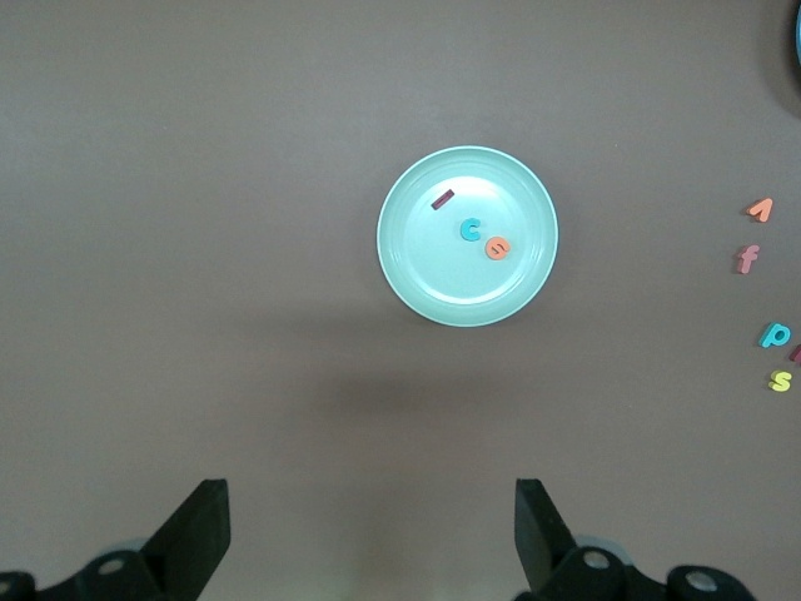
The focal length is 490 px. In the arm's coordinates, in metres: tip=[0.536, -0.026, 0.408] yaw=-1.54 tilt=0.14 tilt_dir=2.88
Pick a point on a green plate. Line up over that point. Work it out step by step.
Green plate: pixel (427, 269)
Spot straight below the gripper: (409, 283)
Error right in the image ≈ 0.020 m
Error up in the image ≈ 0.014 m
Image right, in the arm's axes = (cos(yaw), sin(yaw)) = (cos(-1.54), sin(-1.54)) = (0.031, -1.000)
Image up, in the arm's axes = (-sin(yaw), cos(yaw)) = (1.000, 0.031)
Move = error right · image right + error up · image up = 0.020 · (0.031, -1.000) + 0.014 · (1.000, 0.031) = (0.015, -0.020) m
Target = tip + move = (0.536, -0.026) + (0.015, -0.020) = (0.551, -0.046) m
Length of the move = √(0.015² + (-0.020)²) = 0.025 m
Lined up before moving (within 0.02 m)? 0.025 ≥ 0.02, so no
